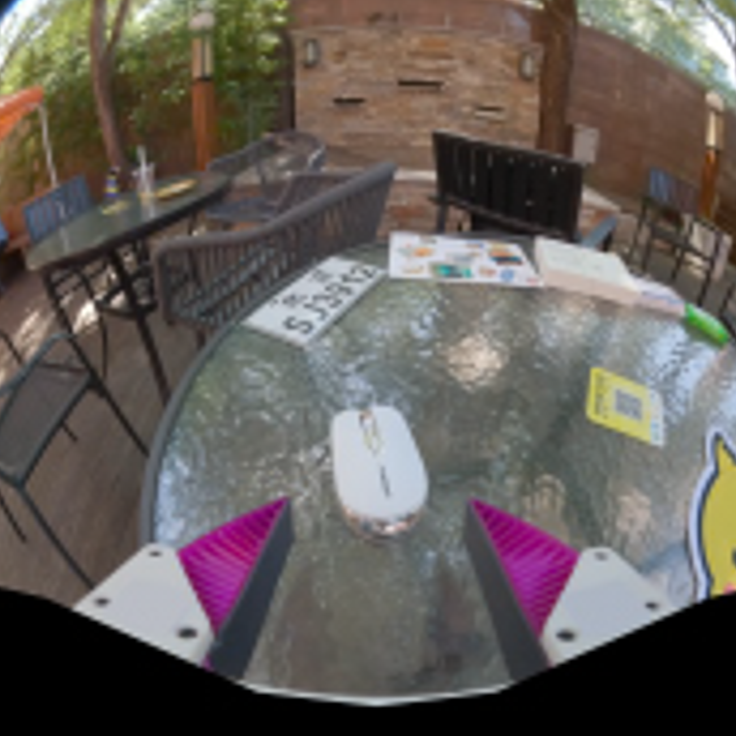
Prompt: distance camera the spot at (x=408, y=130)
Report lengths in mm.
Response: Approximately 3344 mm.

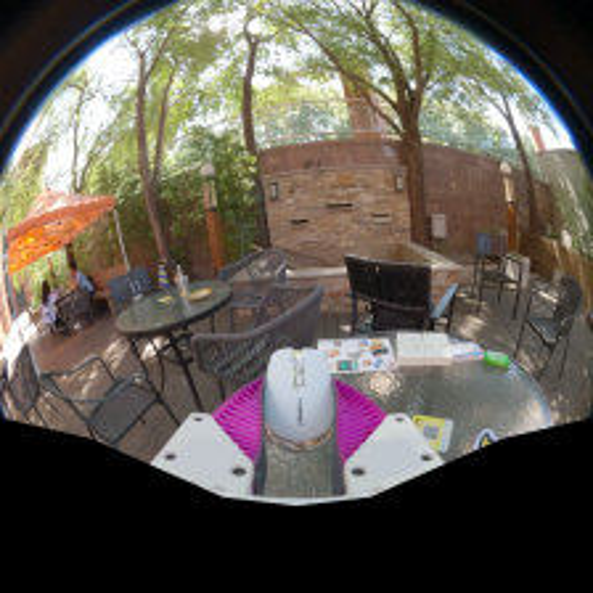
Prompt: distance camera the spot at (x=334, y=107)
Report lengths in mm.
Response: Approximately 3295 mm.

